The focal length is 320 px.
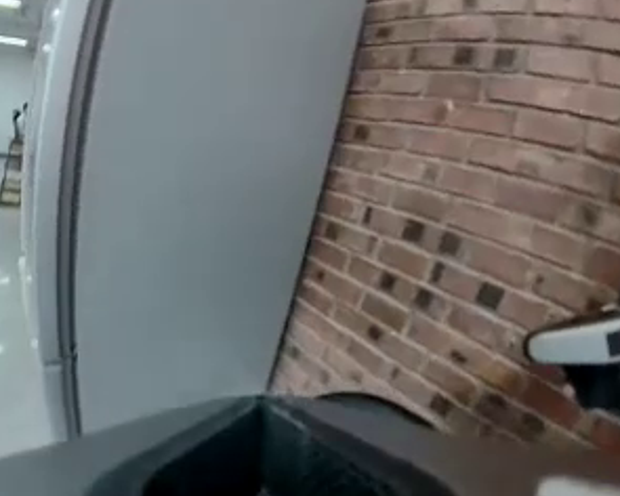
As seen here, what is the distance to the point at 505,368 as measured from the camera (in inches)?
19.93

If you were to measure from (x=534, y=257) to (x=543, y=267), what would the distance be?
0.84 inches

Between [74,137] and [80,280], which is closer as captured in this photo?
[74,137]

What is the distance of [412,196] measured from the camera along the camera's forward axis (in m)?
0.619

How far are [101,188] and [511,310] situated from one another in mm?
658

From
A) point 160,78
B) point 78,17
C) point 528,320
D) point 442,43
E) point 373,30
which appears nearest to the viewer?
point 78,17

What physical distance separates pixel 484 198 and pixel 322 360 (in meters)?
0.517

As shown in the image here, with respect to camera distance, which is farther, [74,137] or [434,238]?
[434,238]

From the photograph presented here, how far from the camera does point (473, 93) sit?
526 millimetres

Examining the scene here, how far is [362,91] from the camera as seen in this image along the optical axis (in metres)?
0.680

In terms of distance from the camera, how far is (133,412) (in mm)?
526

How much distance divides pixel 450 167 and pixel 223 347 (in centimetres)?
57.9

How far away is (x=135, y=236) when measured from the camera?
41.9 centimetres

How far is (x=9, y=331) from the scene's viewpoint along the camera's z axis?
3.583 feet

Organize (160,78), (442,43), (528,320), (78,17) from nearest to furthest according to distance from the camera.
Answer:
1. (78,17)
2. (160,78)
3. (528,320)
4. (442,43)

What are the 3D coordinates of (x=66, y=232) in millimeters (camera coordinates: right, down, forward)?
(-318, -20, 340)

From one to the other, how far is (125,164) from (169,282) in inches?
8.27

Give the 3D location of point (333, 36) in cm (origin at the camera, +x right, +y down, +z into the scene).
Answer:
(5.8, -41.1, 55.7)

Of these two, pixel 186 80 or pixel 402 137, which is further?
pixel 402 137

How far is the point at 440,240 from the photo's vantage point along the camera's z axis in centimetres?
58.6

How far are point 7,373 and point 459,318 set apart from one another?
157.1cm

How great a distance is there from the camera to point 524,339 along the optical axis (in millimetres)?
488

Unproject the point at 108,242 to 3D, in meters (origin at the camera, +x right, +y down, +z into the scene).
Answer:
(-0.283, -0.007, 0.390)
